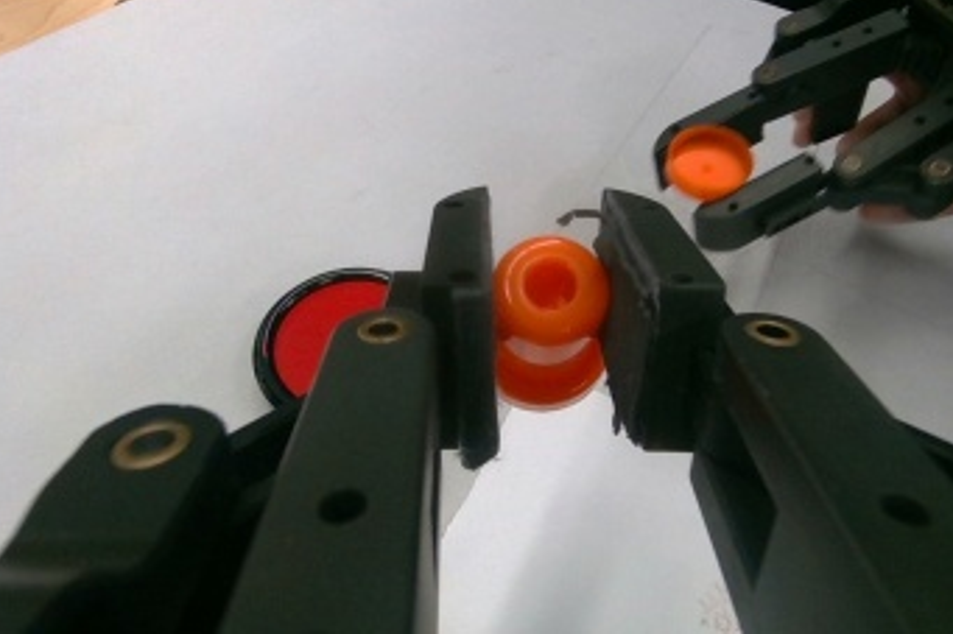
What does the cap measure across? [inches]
Around 1.1 in

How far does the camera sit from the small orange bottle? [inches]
Around 4.0 in

